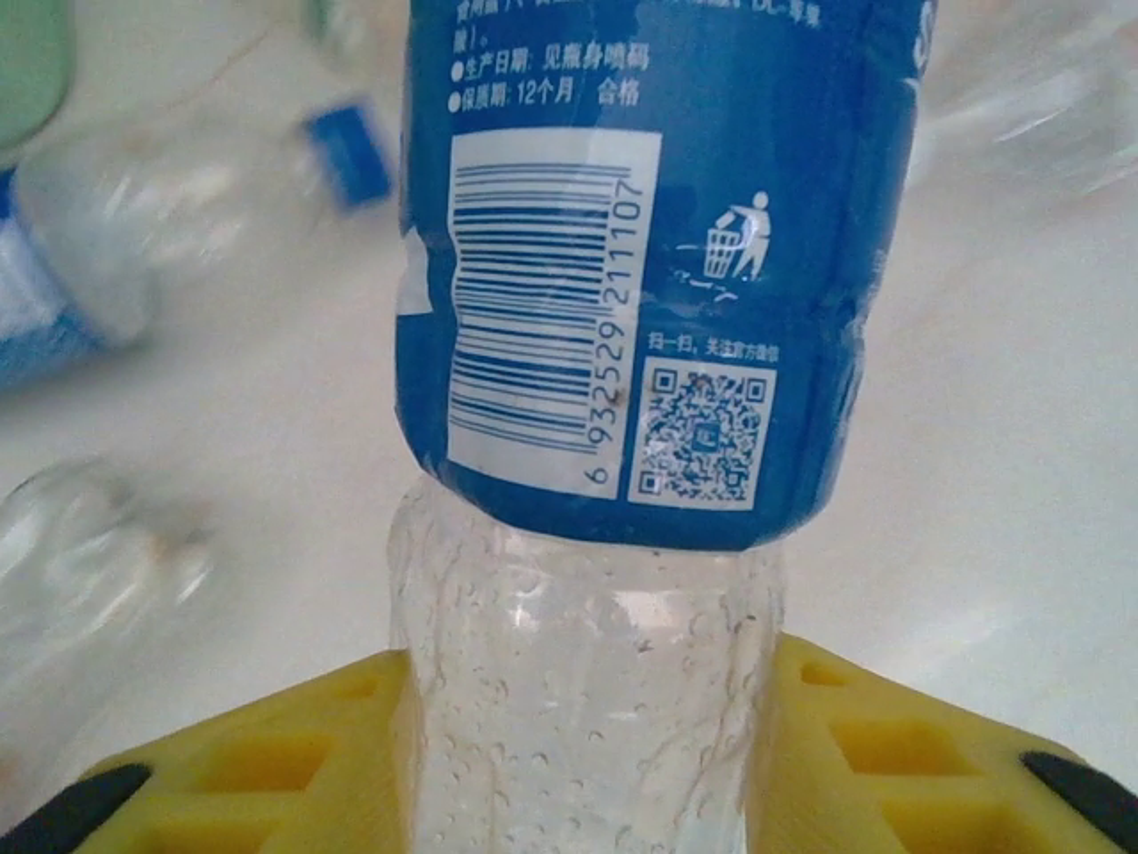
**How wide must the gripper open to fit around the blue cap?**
1.6 cm

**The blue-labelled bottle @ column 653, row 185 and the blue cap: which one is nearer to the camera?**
the blue-labelled bottle

